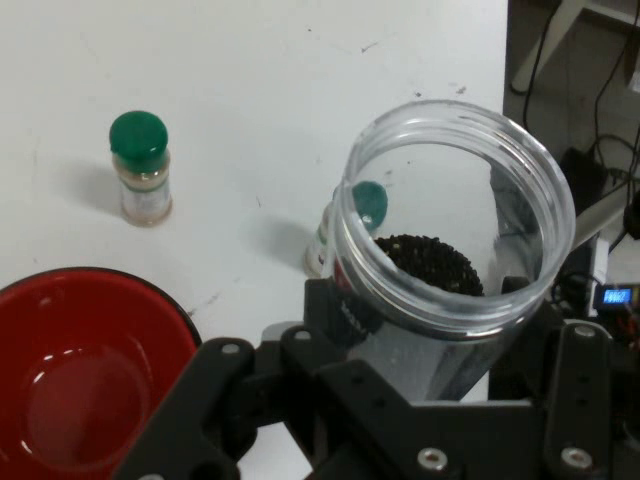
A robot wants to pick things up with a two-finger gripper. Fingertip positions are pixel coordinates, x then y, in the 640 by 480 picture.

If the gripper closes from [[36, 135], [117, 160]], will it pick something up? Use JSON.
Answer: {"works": false, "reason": "finger_hits_object"}

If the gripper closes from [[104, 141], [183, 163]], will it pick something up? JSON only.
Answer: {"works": true}

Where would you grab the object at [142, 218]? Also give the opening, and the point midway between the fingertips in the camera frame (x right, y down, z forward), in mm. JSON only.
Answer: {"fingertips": [[96, 162], [185, 156]], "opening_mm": 58, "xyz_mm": [-123, -55, 415]}

